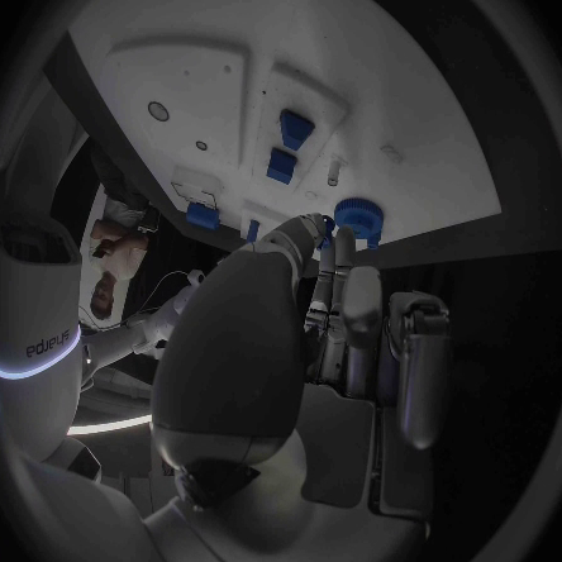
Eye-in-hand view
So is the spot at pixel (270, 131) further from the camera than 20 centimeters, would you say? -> no
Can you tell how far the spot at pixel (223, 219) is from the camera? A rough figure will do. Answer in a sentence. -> The spot at pixel (223, 219) sits about 36 centimeters away.
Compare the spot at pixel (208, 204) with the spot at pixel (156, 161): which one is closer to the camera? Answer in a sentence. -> The spot at pixel (156, 161) is the nearer one.
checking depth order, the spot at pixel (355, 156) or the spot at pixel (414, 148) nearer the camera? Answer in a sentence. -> The spot at pixel (414, 148) is the nearer one.
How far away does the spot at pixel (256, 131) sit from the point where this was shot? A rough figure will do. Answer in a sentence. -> It's roughly 13 centimeters from the lens.
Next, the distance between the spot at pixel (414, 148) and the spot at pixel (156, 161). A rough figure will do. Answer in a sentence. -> It's about 30 centimeters.
